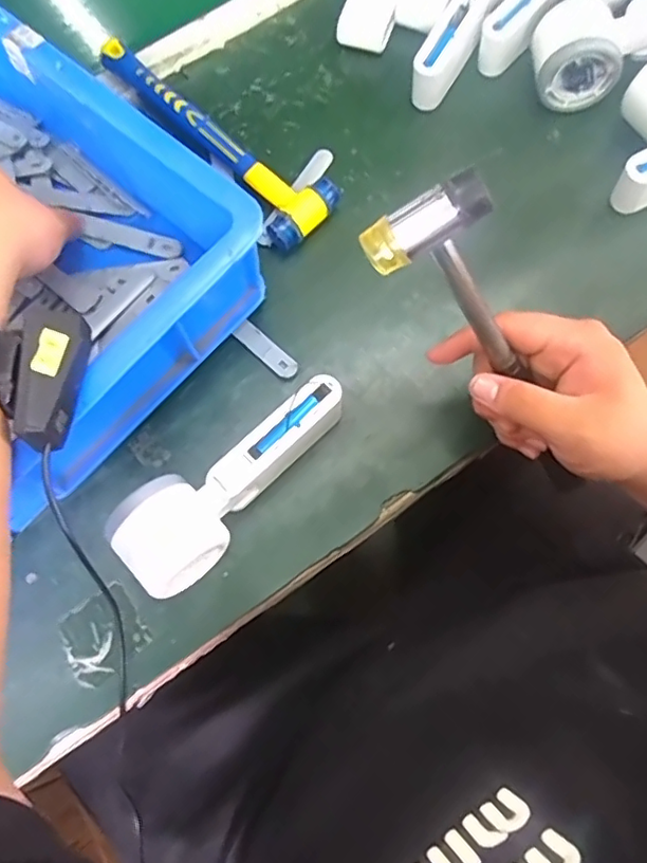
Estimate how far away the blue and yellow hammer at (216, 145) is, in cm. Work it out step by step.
Edge pixels: (101, 60), (333, 212)
Real size parallel to the image plane ~ 22.0 cm
Size in the image = sqrt((333 - 101)**2 + (212 - 60)**2) = 277 px
Focal length ~ 610 px
Distance = focal length * real size / size in the image = 610 * 22.0 / 277 = 48.4 cm
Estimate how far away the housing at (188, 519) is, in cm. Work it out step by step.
Edge pixels: (123, 563), (342, 387)
Real size parallel to the image plane ~ 17.9 cm
Size in the image = sqrt((342 - 123)**2 + (563 - 387)**2) = 281 px
Distance = focal length * real size / size in the image = 610 * 17.9 / 281 = 38.9 cm
